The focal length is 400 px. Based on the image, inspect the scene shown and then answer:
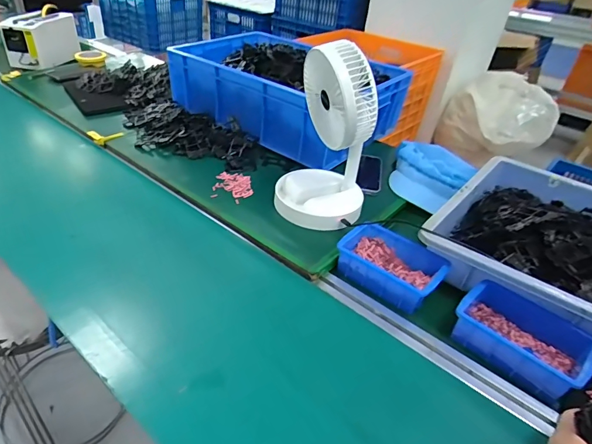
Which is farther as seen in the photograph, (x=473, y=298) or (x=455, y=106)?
(x=455, y=106)

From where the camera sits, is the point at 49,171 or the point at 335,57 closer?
the point at 335,57

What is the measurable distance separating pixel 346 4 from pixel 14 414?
5.797ft

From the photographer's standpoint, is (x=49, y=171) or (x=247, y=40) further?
(x=247, y=40)

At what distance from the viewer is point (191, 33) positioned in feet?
8.24

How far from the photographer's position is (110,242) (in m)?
0.66

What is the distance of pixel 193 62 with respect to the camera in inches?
36.20

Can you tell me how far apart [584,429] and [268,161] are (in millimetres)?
660

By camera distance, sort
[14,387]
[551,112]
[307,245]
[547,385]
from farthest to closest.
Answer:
[551,112]
[14,387]
[307,245]
[547,385]

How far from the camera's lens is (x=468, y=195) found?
2.361 ft

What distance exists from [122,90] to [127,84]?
0.03 meters

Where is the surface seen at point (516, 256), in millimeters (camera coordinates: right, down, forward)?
(316, 50, 618)

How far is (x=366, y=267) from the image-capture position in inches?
23.98

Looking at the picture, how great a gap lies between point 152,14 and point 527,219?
7.836 feet

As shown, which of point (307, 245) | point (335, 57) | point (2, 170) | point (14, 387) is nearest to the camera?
point (335, 57)

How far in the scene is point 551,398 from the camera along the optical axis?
495mm

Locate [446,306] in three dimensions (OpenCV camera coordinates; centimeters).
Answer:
(23.1, 13.1, 65.2)

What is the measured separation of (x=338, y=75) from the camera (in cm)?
55.6

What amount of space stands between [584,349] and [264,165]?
0.60 meters

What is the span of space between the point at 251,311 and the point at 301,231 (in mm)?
186

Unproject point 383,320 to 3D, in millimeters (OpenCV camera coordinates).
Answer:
(119, 136, 572)

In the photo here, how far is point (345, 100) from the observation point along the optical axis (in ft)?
1.84

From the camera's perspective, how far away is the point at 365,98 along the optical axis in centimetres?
59.1
